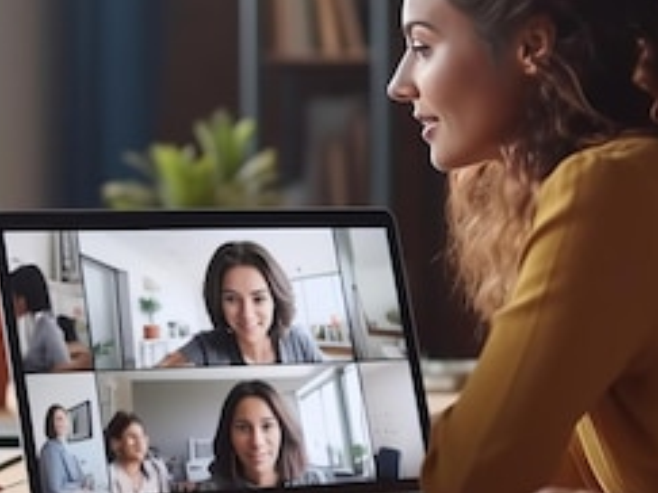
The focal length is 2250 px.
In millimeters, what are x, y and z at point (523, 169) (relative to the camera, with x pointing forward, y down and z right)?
(1820, -63, 158)

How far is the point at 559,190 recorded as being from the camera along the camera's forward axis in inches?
61.9

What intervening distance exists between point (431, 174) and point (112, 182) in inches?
36.0

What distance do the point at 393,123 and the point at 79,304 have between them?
14.8ft

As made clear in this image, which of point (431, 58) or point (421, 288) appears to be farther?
point (421, 288)

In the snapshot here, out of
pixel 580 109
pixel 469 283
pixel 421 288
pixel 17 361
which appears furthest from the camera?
pixel 421 288

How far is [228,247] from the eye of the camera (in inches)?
62.5

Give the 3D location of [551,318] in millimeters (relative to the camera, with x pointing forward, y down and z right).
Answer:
(1504, 48, 149)

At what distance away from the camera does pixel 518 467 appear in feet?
4.89

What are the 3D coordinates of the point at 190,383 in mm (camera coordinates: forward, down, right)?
(1531, 93, -94)

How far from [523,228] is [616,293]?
1.05 ft

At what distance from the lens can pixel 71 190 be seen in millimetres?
5677

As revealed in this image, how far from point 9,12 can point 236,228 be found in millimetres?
3828

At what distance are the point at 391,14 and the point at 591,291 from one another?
3979 millimetres

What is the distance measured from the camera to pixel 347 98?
228 inches

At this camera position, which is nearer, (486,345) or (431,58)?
(486,345)

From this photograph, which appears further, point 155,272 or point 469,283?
point 469,283

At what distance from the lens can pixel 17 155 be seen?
17.8 ft

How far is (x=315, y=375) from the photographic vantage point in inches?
62.0

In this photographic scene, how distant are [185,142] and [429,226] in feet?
2.29

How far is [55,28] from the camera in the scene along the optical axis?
565 cm

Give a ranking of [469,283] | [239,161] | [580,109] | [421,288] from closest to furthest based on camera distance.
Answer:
1. [580,109]
2. [469,283]
3. [239,161]
4. [421,288]

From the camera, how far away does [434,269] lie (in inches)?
240
